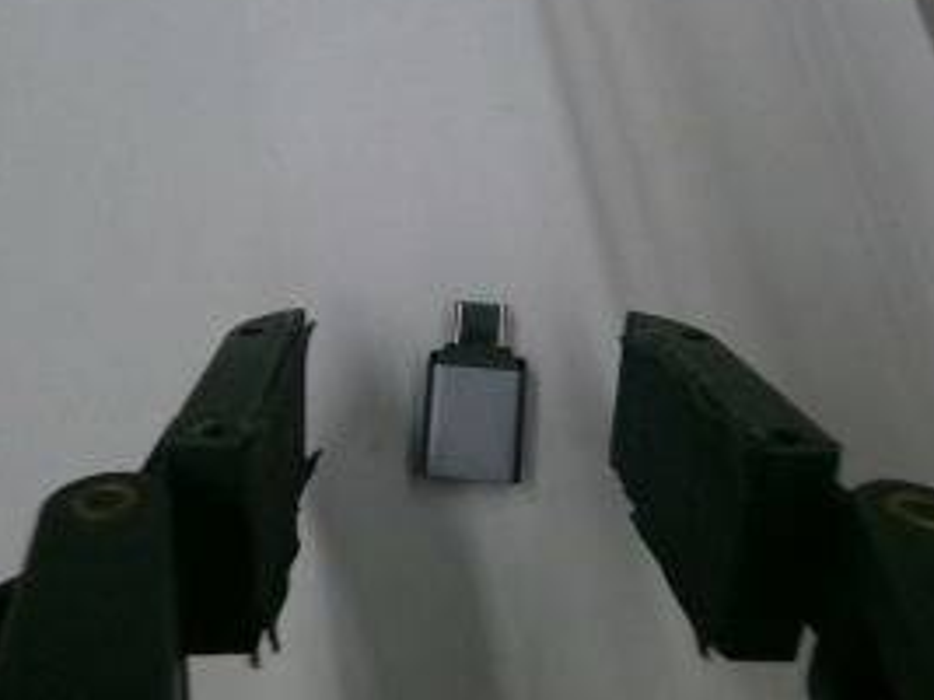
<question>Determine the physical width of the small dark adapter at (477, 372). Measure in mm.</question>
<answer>14</answer>
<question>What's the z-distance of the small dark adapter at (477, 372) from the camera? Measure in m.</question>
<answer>0.112</answer>
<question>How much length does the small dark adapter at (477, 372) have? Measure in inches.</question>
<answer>1.0</answer>
